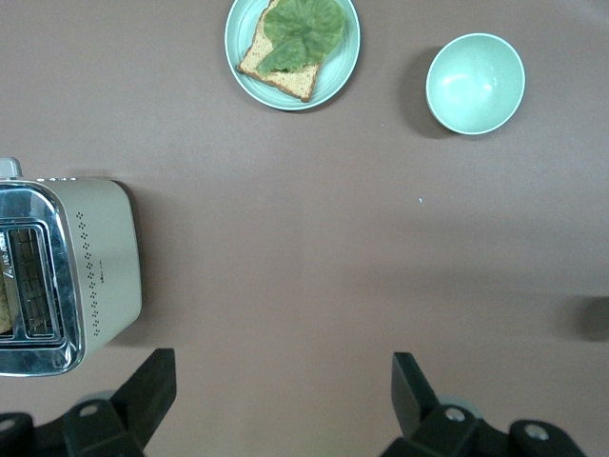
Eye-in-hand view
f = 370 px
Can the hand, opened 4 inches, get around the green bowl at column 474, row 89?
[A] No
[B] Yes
A
